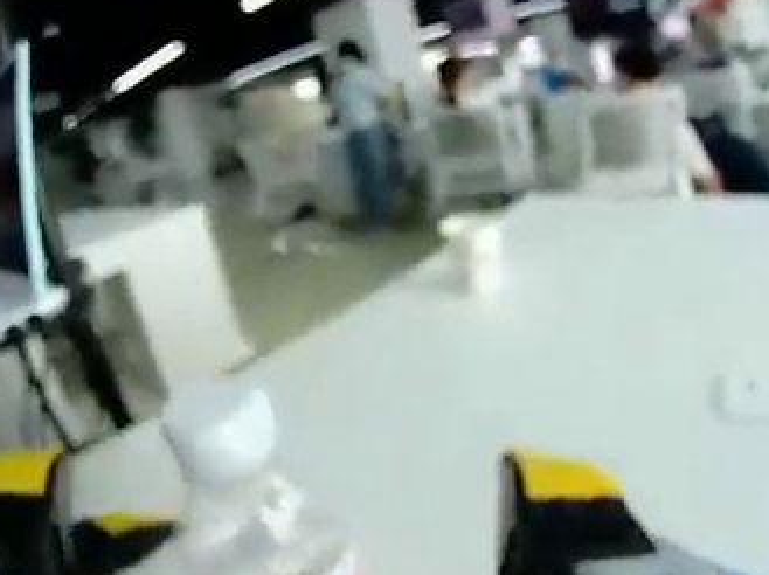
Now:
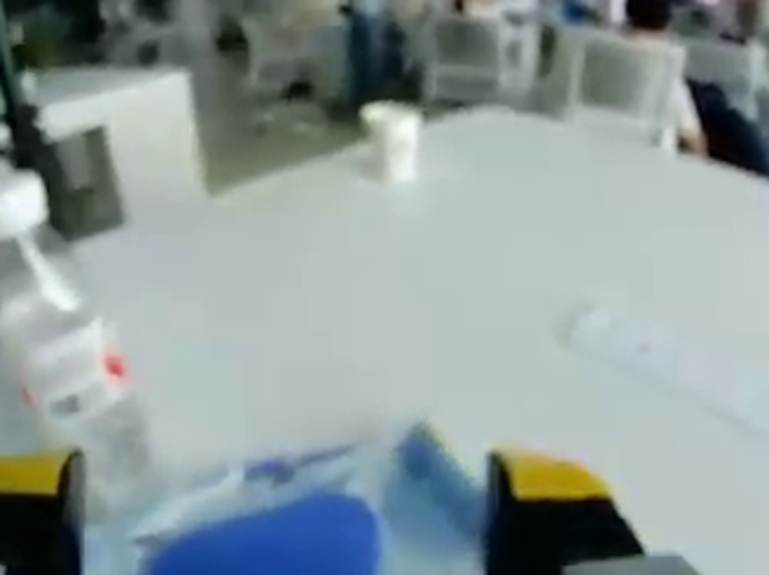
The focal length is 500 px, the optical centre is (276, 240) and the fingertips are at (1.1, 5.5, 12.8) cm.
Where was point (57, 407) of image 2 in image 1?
out of view
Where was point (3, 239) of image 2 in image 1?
[220, 476]
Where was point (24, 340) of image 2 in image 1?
out of view
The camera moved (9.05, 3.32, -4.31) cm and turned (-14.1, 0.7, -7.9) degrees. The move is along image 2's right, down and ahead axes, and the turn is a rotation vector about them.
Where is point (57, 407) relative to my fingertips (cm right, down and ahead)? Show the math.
Match in image 1: out of view, so can't triangulate
Estimated depth ~ 20.9 cm
Right of the camera ~ -10.3 cm
Down from the camera ~ 7.9 cm
From the fingertips = (right, down, depth) - fingertips = (-10.3, 7.9, 20.9) - (1.1, 5.5, 12.8) = (-11.4, 2.4, 8.1) cm
If I closed now, would that point be between the fingertips? no
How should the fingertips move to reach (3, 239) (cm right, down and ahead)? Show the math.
Match in image 1: (220, 476)
Lens distortion: too large to triangulate
Estimated depth ~ 18.7 cm
Right of the camera ~ -11.4 cm
Down from the camera ~ 0.0 cm
From the fingertips = (right, down, depth) - fingertips = (-11.4, 0.0, 18.7) - (1.1, 5.5, 12.8) = (-12.5, -5.5, 5.9) cm
If I closed now, would that point be between the fingertips? no
